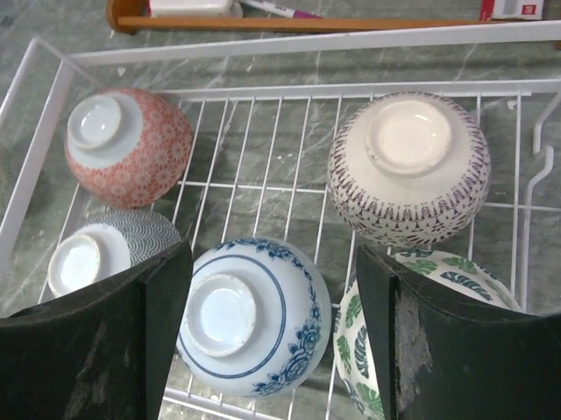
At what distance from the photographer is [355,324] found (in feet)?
0.67

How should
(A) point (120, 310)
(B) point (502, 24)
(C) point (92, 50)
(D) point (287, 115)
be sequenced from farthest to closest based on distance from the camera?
(C) point (92, 50) > (D) point (287, 115) > (B) point (502, 24) > (A) point (120, 310)

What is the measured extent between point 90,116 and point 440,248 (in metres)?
0.30

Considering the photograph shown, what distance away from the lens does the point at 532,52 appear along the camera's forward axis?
29.8 cm

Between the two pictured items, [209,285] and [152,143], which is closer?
[209,285]

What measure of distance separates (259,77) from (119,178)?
0.602ft

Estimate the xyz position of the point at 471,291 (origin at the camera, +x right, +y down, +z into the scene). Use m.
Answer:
(0.098, 0.045, 0.182)

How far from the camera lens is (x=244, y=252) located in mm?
230

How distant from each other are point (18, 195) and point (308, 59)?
294mm

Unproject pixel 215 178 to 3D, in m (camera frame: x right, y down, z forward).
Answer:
(-0.074, -0.030, 0.355)

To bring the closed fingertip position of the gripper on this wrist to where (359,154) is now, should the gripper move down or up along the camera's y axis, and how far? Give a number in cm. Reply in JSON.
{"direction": "up", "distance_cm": 5.1}

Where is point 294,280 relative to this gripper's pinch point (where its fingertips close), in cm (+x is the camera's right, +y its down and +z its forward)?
(0.8, 3.0, 7.1)

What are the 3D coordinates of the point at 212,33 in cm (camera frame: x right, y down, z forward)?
(-8.9, -20.9, 41.0)

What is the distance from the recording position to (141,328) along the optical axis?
10.1 cm

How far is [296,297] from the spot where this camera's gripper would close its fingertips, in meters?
0.08

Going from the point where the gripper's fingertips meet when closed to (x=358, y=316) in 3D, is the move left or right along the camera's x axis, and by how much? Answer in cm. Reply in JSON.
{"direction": "right", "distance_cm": 4.5}

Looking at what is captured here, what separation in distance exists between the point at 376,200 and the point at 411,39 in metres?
0.11

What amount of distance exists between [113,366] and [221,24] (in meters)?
0.38

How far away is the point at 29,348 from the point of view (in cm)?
5.8

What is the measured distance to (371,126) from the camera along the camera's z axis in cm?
20.8

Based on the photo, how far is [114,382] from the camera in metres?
0.09

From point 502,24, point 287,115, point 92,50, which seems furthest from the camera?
point 92,50

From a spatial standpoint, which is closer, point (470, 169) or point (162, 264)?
point (162, 264)

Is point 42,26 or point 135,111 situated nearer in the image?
point 135,111

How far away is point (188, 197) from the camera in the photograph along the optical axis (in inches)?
14.04

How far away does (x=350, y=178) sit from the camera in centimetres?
22.5

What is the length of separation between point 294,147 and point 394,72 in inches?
4.73
